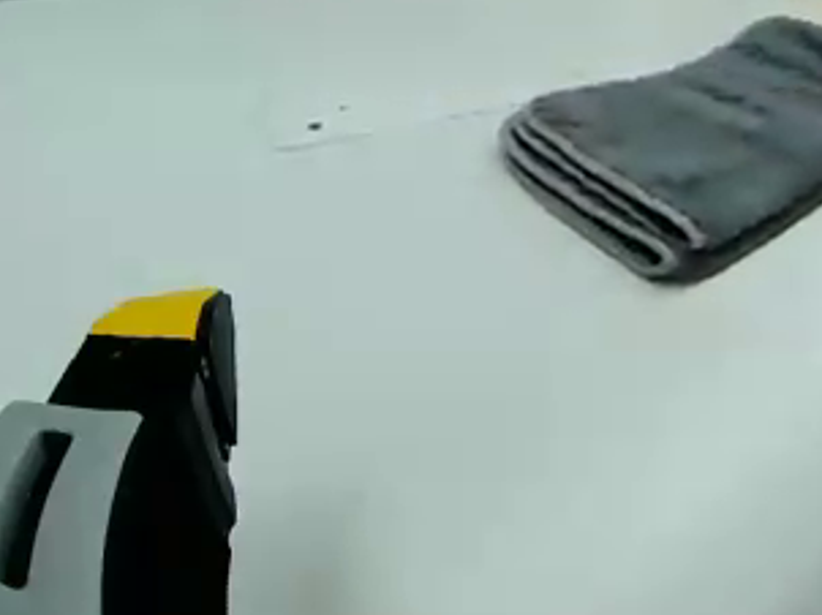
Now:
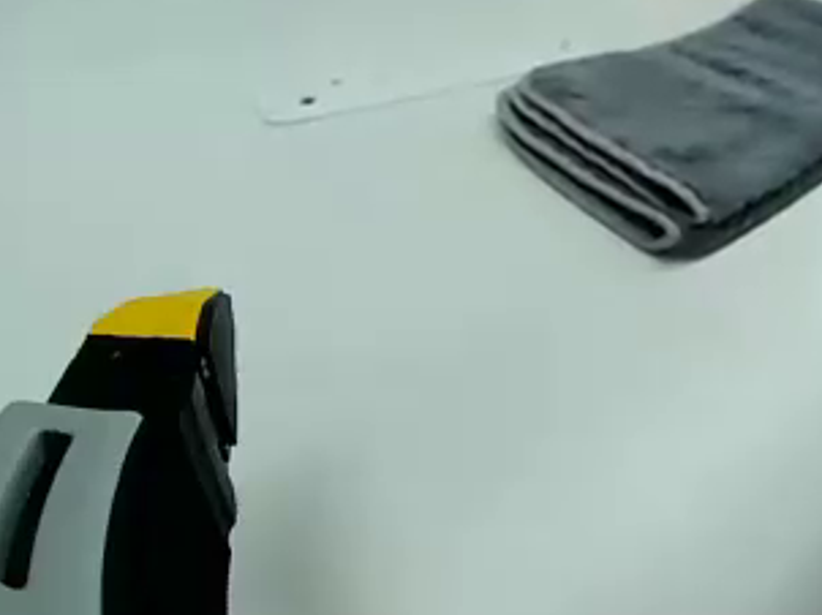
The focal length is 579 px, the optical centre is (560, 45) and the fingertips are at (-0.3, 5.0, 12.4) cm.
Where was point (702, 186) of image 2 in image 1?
[699, 213]
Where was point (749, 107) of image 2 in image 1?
[746, 134]
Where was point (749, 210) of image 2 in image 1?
[745, 236]
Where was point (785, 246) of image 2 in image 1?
[780, 270]
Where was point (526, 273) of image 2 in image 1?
[527, 298]
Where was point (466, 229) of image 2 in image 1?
[469, 256]
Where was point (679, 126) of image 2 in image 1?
[676, 153]
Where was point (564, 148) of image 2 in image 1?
[564, 175]
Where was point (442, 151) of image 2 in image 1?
[443, 177]
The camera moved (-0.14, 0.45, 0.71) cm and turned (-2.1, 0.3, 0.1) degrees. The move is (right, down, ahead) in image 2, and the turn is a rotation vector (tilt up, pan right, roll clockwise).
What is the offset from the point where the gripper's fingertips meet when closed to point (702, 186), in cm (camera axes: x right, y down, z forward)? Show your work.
Match in image 1: (699, 213)
Lens distortion: small
Without the rotation = (699, 213) rotated by (2.1, -0.3, -0.1) degrees = (695, 190)
Disparity in x = 695 - 702 = -7 px, too small to triangulate
Depth ≈ 25.8 cm
Right of the camera ≈ 6.6 cm
Down from the camera ≈ 6.6 cm
Offset = (right, down, depth) - fingertips = (6.6, 6.6, 25.8) - (-0.3, 5.0, 12.4) = (6.9, 1.6, 13.4) cm
Between the fingers? no
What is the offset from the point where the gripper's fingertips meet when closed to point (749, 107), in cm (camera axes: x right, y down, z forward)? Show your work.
Match in image 1: (746, 134)
Lens distortion: small
Without the rotation = (746, 134) rotated by (2.1, -0.3, -0.1) degrees = (742, 112)
Disparity in x = 742 - 749 = -7 px, too small to triangulate
Depth ≈ 33.9 cm
Right of the camera ≈ 11.6 cm
Down from the camera ≈ 3.8 cm
Offset = (right, down, depth) - fingertips = (11.6, 3.8, 33.9) - (-0.3, 5.0, 12.4) = (11.9, -1.2, 21.5) cm
Between the fingers? no
